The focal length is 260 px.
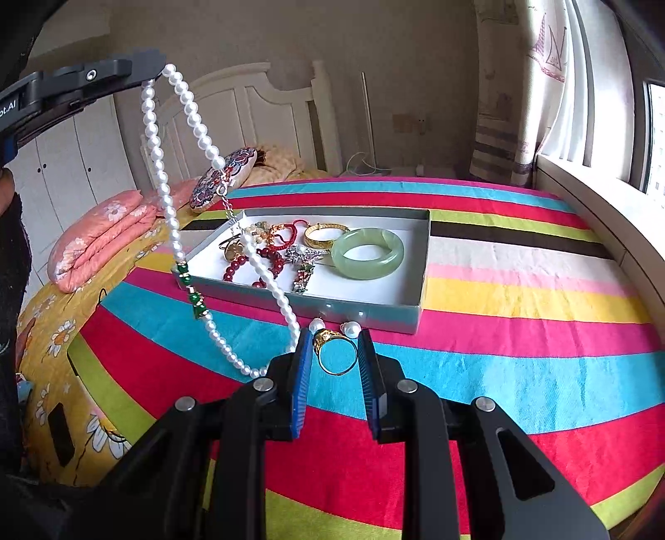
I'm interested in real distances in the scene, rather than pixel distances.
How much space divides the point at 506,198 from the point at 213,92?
1.45 meters

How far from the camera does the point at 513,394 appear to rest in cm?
13.2

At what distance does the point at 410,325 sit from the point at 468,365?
55 mm

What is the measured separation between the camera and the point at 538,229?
28.4cm

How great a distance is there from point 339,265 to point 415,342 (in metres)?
0.11

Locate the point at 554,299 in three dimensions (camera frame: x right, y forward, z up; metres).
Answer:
(0.221, 0.185, -0.025)

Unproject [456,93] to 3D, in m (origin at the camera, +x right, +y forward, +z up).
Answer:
(0.507, 0.777, 0.756)

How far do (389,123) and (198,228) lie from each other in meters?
0.92

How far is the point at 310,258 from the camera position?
0.931 feet

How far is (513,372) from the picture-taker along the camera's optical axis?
0.14 metres

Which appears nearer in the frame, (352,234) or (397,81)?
(352,234)

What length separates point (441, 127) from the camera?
0.90m

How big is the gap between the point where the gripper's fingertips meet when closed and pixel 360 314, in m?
0.07

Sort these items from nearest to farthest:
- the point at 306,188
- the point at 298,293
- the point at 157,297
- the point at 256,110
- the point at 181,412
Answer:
1. the point at 181,412
2. the point at 298,293
3. the point at 157,297
4. the point at 306,188
5. the point at 256,110

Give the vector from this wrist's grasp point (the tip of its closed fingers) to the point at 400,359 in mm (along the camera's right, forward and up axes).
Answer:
(47, 48, -26)

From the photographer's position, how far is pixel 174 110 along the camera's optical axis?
113.4 centimetres

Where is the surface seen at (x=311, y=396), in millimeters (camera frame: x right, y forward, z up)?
(-16, 165, -86)

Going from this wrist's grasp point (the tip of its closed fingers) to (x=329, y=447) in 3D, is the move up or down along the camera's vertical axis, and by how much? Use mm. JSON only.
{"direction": "down", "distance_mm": 71}

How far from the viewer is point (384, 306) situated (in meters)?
0.18

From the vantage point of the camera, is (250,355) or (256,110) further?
(256,110)

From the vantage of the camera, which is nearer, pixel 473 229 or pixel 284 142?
pixel 473 229

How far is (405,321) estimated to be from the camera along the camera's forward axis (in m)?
0.18

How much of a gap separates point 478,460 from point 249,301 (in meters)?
0.23

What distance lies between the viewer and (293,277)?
0.895 feet

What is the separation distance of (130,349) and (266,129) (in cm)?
121.5

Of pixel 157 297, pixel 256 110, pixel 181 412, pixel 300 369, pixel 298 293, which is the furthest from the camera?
pixel 256 110

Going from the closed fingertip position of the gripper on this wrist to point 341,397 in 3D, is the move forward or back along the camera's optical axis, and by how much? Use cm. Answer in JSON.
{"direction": "forward", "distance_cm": 3.2}
